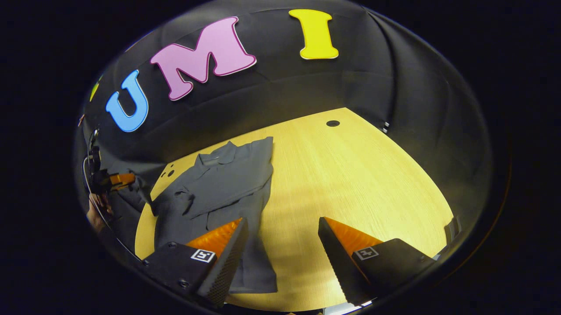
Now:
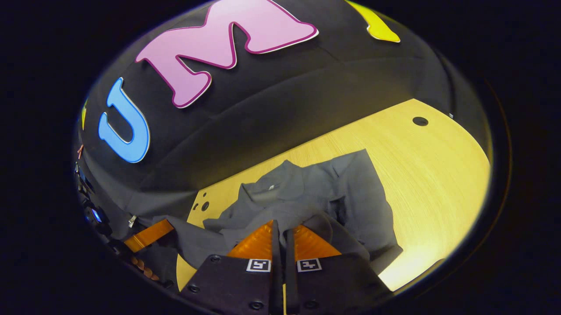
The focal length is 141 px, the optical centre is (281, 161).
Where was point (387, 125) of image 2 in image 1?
[305, 124]
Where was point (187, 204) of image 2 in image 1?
[157, 173]
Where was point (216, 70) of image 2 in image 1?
[196, 82]
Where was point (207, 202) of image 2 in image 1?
[172, 170]
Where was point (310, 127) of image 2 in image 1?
[247, 122]
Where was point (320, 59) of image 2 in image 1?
[256, 79]
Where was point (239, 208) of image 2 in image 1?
[193, 170]
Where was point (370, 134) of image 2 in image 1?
[288, 129]
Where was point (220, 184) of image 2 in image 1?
[184, 158]
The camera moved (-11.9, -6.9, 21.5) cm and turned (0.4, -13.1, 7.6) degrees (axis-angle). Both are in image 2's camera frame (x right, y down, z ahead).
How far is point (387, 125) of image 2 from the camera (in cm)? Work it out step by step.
Same point in image 1: (305, 124)
Lens distortion: too large to triangulate
Depth: about 32.9 cm
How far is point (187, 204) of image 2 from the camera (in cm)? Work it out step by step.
Same point in image 1: (157, 173)
Lens distortion: too large to triangulate
Depth: about 61.8 cm
